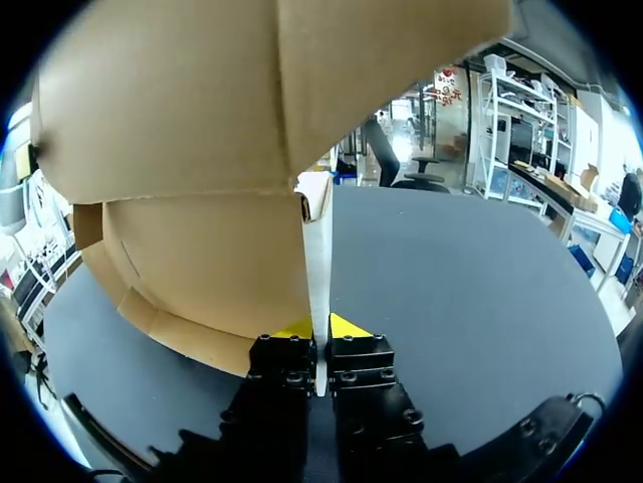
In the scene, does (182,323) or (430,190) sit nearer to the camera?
(182,323)

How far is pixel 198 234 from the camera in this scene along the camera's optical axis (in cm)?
10.4

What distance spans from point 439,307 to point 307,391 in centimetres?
17.3

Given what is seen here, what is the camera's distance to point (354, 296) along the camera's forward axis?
210mm

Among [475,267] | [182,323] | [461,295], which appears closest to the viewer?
[182,323]

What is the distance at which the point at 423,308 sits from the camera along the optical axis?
0.607 ft

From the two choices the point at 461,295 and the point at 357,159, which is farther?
the point at 357,159

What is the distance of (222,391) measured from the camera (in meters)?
0.124

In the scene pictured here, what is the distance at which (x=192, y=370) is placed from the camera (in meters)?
0.137

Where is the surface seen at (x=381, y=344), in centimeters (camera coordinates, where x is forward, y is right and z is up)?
(7.9, 2.4, -4.3)

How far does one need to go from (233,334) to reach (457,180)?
3330 mm

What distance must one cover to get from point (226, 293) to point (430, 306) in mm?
183

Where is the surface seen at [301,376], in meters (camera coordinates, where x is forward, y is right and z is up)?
(0.064, -0.008, -0.048)

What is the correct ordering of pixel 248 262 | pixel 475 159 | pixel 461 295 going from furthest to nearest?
1. pixel 475 159
2. pixel 461 295
3. pixel 248 262

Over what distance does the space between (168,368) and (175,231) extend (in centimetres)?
14.2

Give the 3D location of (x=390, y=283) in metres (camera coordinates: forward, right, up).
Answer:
(0.221, 0.073, -0.045)

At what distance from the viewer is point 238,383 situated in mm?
132

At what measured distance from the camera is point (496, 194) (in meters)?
1.934

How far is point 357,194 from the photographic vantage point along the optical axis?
45.3 centimetres

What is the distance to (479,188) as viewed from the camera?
2213 millimetres

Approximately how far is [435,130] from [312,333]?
3.146 metres

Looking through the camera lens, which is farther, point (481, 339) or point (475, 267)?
point (475, 267)

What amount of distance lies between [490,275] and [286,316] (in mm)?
247
